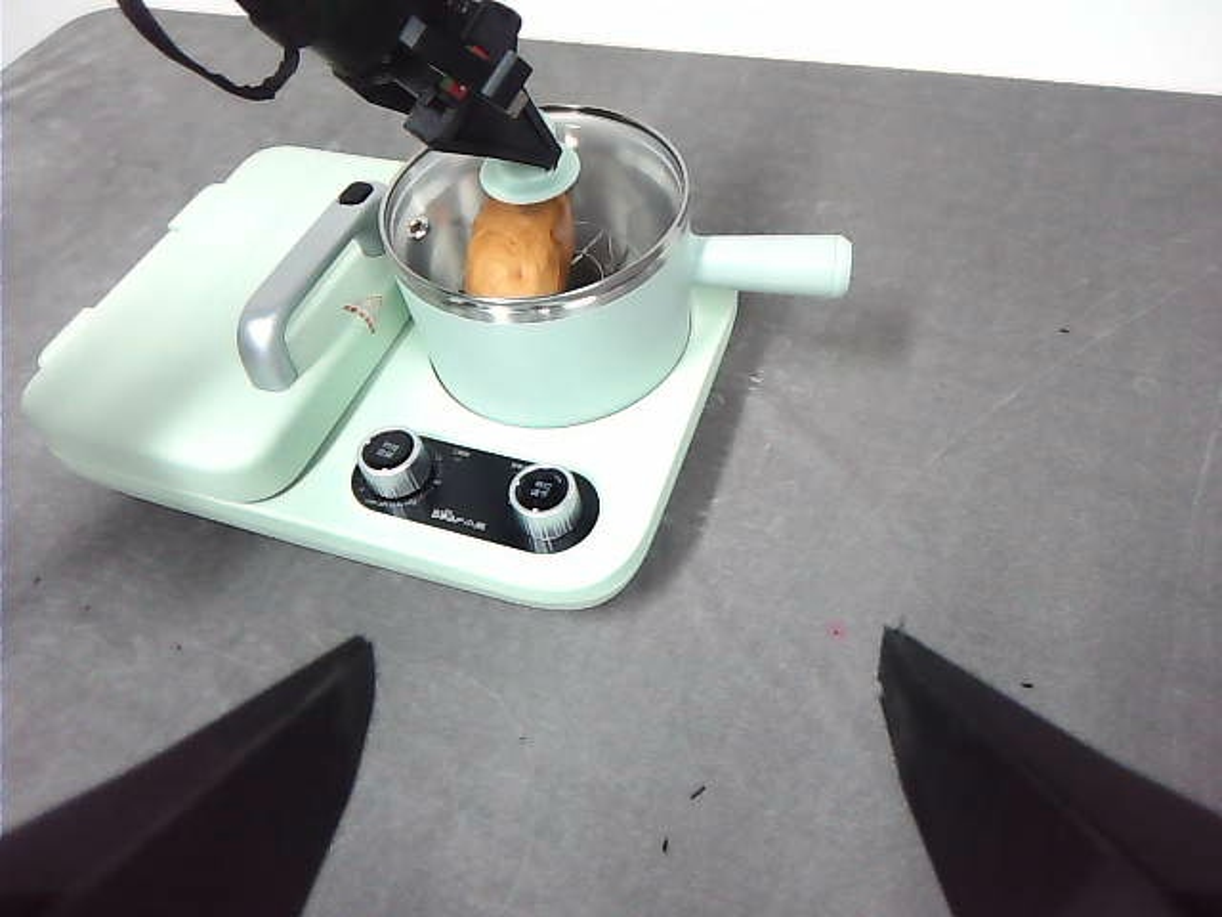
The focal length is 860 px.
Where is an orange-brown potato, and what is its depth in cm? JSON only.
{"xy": [520, 253], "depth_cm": 42.6}
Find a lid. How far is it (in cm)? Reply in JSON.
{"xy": [142, 396], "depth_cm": 45.6}
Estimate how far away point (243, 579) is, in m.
0.49
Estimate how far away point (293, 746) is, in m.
0.10
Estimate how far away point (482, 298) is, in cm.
39.3
